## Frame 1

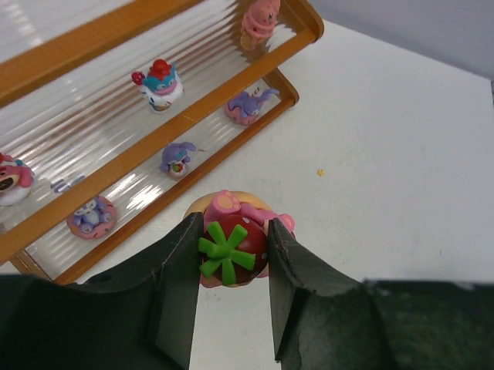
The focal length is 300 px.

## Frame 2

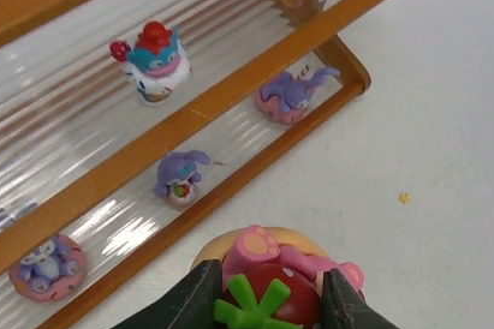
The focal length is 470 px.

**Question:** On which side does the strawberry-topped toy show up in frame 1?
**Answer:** Left.

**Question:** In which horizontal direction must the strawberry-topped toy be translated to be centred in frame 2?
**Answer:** Right.

